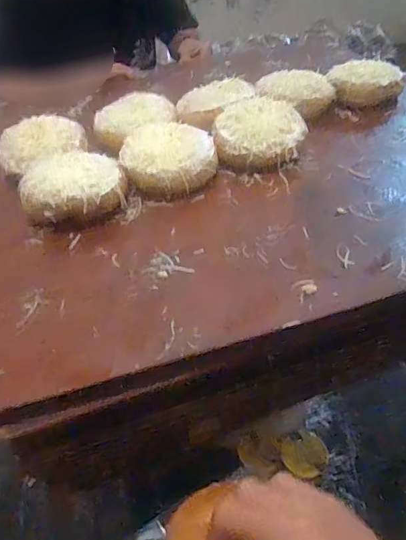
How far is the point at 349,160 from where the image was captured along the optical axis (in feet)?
1.547

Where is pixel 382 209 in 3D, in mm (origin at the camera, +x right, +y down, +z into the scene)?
(162, -55, 402)

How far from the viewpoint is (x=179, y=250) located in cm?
38.4

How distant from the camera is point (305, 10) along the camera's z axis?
7.036 ft

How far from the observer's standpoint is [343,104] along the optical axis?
56.4 centimetres

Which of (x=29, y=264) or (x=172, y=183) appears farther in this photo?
(x=172, y=183)

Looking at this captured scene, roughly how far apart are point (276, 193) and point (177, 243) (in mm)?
117

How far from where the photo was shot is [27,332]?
329 millimetres

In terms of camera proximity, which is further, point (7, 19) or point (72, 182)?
point (7, 19)

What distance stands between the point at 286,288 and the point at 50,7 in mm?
909

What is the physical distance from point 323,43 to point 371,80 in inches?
59.42

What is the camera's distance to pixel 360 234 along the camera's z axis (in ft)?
1.252

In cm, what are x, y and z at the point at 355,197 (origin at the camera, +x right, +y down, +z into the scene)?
(14.5, -6.9, 42.2)

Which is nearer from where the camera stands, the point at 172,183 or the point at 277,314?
the point at 277,314

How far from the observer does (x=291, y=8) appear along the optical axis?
83.19 inches

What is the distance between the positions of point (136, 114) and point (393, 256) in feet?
1.079

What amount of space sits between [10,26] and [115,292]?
843mm

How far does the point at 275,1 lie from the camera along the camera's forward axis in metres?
2.077

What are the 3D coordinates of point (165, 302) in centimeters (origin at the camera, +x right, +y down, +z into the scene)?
(-2.9, 2.5, 34.1)

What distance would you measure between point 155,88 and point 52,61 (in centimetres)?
43.0

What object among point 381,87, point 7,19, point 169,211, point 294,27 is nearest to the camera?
point 169,211

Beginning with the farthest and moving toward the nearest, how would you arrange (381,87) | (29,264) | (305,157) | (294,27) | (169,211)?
(294,27)
(381,87)
(305,157)
(169,211)
(29,264)

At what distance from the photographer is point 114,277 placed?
367mm
